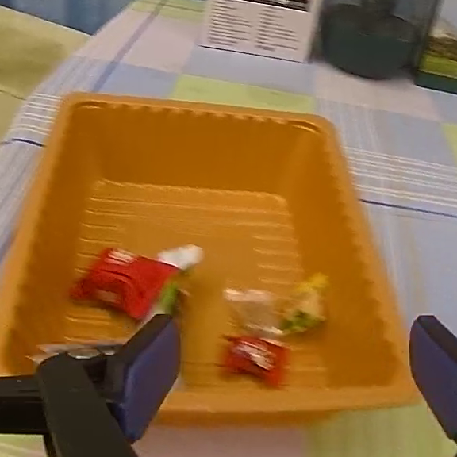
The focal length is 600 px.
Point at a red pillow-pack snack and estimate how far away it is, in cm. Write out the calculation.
Position in the image: (120, 280)
Opposite edges: (115, 309), (133, 254)
Apparent size = √((133 - 115)² + (309 - 254)²) = 58 px
True size ≈ 3.5 cm
Distance = focal length × true size / apparent size = 600 × 3.5 / 58 = 36.2 cm
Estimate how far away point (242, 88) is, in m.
0.628
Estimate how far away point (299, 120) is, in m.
0.466
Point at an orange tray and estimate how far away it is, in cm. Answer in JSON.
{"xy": [143, 176], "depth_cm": 45.6}
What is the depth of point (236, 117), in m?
0.452
